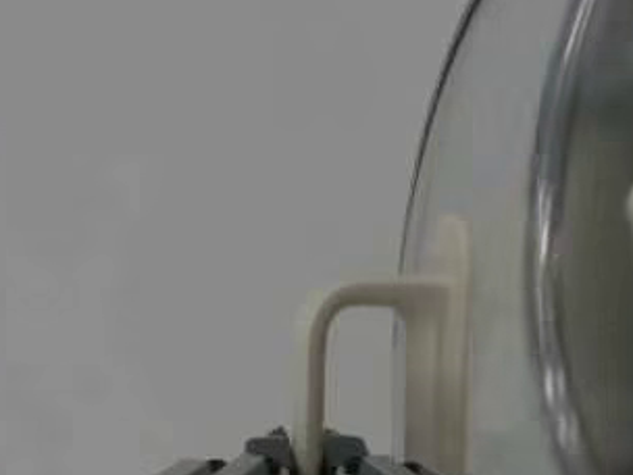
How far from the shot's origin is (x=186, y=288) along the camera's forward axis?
0.524 meters

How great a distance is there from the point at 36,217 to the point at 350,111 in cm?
25.3

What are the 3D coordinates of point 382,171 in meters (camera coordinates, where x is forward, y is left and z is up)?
(0.541, -0.050, 0.050)

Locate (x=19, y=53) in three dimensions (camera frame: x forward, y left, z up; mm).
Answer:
(503, 221, 137)

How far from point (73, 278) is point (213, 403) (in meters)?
0.144

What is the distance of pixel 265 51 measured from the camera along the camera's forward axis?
0.532 metres

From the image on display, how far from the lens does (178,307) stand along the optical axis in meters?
0.523

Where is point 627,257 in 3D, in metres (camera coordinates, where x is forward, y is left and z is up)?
(0.310, -0.137, -0.009)

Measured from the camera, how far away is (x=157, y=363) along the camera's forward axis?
0.518m

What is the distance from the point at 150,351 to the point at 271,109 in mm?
208

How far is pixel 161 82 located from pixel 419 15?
201 mm

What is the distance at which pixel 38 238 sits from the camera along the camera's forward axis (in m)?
0.508

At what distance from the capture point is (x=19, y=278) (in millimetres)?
505

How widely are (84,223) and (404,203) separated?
0.808ft

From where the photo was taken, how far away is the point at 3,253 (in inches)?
19.83

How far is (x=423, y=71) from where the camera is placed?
0.534m

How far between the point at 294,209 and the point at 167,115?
121mm

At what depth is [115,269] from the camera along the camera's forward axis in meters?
0.518
